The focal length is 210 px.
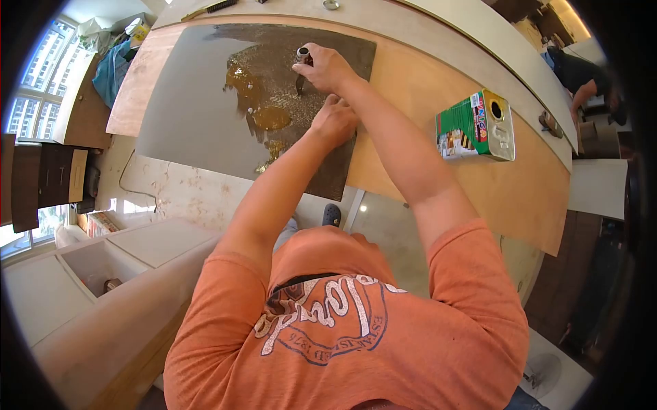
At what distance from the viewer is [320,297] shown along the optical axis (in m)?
0.286

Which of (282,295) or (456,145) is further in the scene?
(456,145)

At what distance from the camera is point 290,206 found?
31.6 centimetres

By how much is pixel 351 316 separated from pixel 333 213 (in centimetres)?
102.6

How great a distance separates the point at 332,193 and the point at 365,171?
0.123 metres

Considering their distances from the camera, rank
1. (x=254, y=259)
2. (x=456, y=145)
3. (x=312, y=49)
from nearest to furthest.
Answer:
(x=254, y=259), (x=312, y=49), (x=456, y=145)

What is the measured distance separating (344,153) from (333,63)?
9.47 inches

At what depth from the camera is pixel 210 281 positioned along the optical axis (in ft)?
0.674

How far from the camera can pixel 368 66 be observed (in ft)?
1.615

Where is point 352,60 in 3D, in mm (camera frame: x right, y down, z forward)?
(88, -415, 489)

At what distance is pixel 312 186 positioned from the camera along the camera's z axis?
20.81 inches

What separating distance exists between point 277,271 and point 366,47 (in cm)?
64.7

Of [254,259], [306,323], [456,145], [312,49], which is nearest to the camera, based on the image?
[306,323]

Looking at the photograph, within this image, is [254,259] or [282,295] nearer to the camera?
[254,259]

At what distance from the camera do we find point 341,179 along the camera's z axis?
51.8cm

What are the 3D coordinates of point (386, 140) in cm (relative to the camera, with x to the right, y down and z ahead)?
(9.2, -9.3, 27.6)

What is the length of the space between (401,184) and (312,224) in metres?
0.984

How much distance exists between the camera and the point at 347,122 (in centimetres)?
38.7

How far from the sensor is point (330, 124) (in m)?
0.381

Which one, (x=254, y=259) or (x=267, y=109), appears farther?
(x=267, y=109)

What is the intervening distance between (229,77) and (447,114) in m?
0.621

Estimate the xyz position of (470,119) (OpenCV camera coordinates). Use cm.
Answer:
(35.6, -20.9, 37.7)

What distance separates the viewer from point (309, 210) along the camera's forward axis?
1.314 meters
